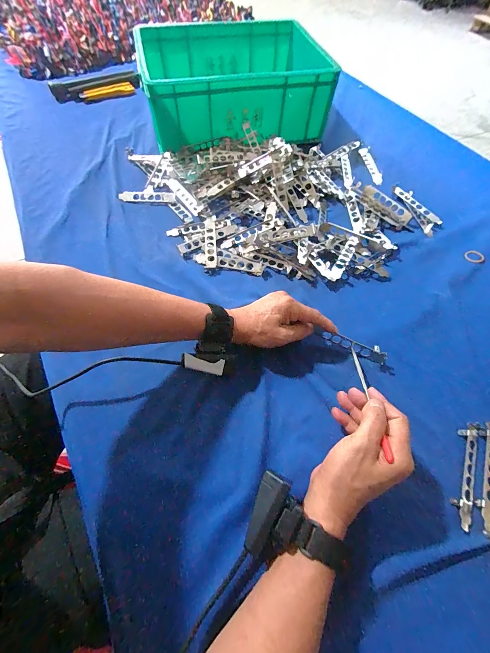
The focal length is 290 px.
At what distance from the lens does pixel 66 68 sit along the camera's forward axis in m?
0.883

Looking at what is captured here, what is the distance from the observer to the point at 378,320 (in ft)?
1.511

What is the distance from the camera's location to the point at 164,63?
75.1 centimetres

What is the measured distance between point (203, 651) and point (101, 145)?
89.2cm

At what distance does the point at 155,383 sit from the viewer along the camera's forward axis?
1.299ft

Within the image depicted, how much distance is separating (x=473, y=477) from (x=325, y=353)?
0.221 meters

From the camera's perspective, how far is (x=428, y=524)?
1.033 ft

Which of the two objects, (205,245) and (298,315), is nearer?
(298,315)

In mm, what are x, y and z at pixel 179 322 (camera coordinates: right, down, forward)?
(-75, -4, 333)

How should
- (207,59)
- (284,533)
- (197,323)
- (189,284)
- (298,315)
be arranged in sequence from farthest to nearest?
(207,59) > (189,284) > (298,315) > (197,323) > (284,533)

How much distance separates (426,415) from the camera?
38.6 centimetres

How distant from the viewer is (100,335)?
0.972 feet

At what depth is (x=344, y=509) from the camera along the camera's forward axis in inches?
10.50

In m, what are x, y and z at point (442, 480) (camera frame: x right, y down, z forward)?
(0.235, 0.184, 0.343)

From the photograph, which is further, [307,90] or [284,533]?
[307,90]

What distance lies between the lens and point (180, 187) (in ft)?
1.983

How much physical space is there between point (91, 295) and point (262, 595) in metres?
0.310

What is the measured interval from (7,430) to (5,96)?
3.038 ft

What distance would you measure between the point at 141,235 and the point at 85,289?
0.309 metres

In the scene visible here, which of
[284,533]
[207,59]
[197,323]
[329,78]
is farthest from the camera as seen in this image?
[207,59]

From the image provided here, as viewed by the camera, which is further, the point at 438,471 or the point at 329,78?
the point at 329,78

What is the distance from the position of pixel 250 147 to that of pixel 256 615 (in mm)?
731

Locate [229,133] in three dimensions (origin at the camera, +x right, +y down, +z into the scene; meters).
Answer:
(-0.035, -0.439, 0.654)
